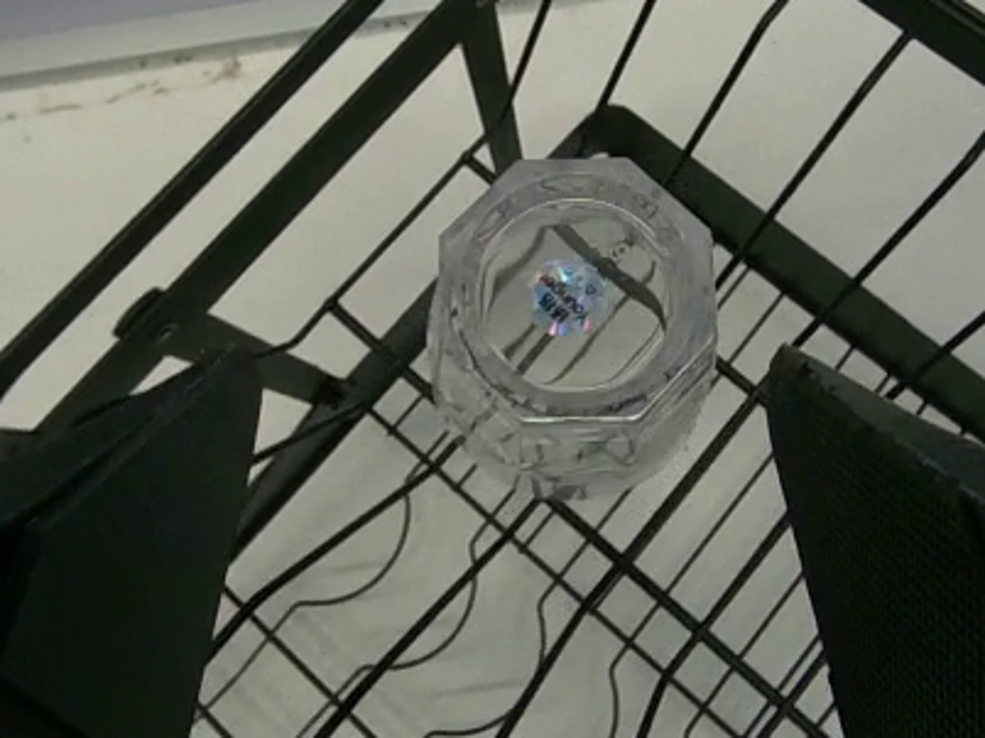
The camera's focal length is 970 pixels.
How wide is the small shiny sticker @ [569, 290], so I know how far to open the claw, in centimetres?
1.2
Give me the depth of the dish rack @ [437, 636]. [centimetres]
37.3
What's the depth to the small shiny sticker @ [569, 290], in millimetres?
158
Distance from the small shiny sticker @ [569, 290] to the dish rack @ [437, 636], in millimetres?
264
